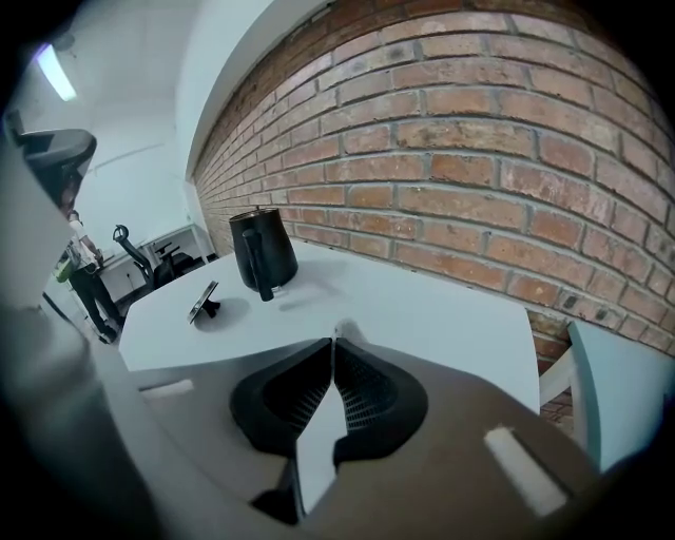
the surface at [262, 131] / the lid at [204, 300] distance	23.3 inches
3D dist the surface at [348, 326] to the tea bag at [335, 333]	0.9 inches
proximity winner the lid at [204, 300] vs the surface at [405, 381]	the surface at [405, 381]
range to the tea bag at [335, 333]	8.5 inches
